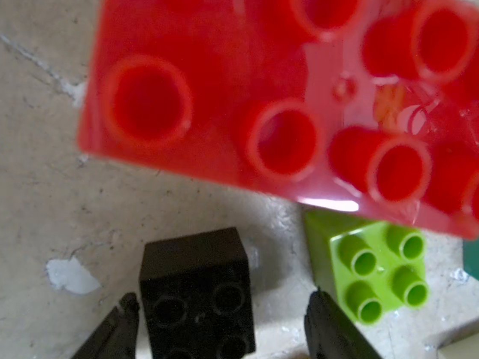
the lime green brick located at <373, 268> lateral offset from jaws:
right 2 in
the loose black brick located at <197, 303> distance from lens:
3 in
